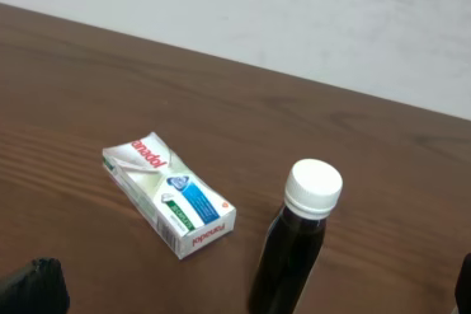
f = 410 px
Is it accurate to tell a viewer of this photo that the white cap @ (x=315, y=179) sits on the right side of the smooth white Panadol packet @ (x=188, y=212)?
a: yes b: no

a

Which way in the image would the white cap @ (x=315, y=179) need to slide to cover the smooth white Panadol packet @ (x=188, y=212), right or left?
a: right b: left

b

